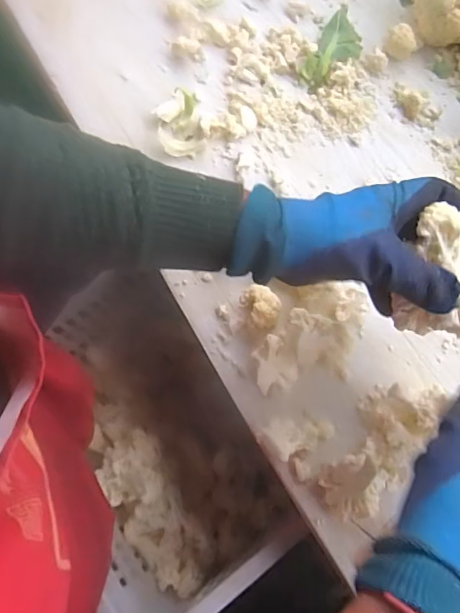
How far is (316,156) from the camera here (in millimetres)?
581

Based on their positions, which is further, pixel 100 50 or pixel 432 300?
pixel 100 50

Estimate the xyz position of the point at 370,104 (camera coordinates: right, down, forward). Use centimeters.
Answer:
(17.8, -25.6, 59.5)

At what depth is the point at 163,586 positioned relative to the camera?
60.9 cm

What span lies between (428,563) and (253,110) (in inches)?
20.53

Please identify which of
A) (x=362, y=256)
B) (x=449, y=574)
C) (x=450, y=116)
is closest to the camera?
(x=449, y=574)

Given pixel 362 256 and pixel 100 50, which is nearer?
pixel 362 256

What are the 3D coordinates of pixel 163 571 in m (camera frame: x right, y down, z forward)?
(-0.072, 0.301, 0.617)

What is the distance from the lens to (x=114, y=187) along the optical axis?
1.101ft

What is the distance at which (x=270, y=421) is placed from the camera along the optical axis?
0.453 m

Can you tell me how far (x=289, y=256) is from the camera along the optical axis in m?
0.340

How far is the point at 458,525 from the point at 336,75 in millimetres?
532

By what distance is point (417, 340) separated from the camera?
1.546ft

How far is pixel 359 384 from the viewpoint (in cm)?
46.7

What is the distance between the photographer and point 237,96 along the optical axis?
62.2cm

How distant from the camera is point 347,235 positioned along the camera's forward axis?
0.335m

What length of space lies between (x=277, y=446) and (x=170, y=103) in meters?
0.432

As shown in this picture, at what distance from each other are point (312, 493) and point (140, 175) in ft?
0.965

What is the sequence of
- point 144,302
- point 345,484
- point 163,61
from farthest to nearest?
point 144,302
point 163,61
point 345,484

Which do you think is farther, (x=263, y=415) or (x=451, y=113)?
(x=451, y=113)

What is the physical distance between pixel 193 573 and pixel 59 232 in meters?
0.462

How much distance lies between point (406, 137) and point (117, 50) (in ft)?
1.338

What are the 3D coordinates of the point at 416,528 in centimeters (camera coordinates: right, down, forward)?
(9.9, 11.7, 26.4)
